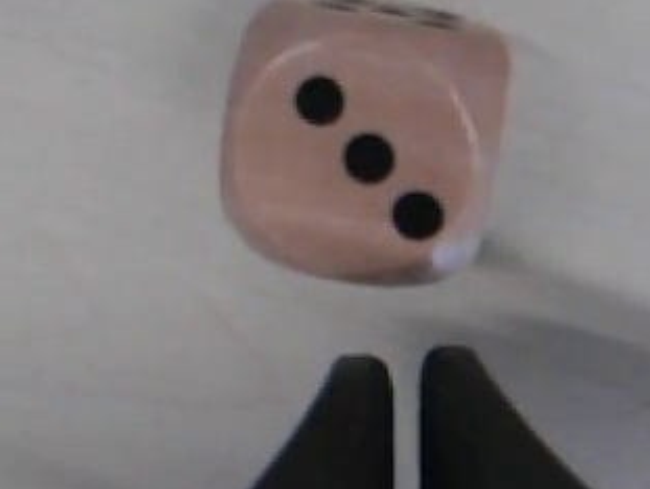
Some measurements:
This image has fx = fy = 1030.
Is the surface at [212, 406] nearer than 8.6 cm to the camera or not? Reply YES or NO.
NO
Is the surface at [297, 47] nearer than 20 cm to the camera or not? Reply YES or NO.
YES
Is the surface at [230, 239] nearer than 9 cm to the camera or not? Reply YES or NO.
NO
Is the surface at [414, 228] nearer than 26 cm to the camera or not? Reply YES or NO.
YES
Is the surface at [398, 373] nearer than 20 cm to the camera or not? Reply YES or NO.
YES
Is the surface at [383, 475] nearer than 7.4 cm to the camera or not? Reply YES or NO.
NO
